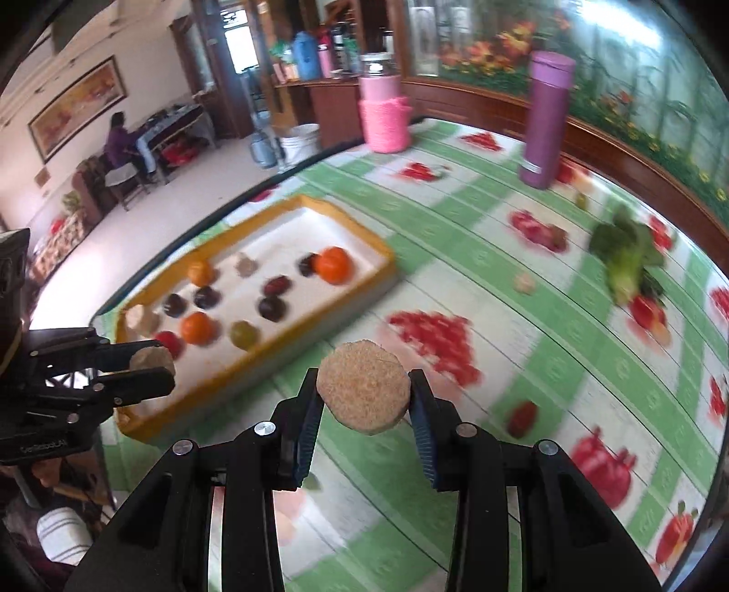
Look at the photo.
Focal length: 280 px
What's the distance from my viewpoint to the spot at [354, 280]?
275 mm
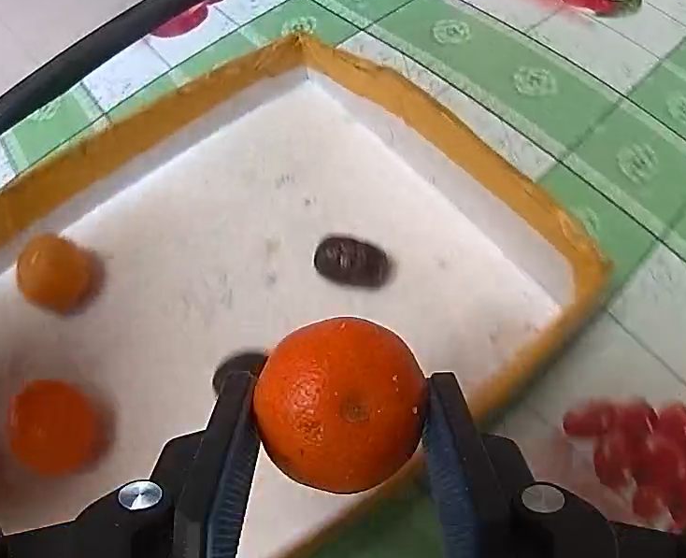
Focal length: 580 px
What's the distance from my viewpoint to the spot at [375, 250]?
216 mm
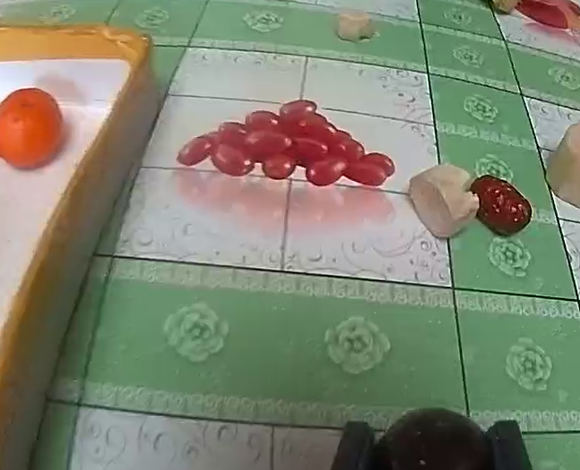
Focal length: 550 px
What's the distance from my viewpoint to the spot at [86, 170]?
179 mm
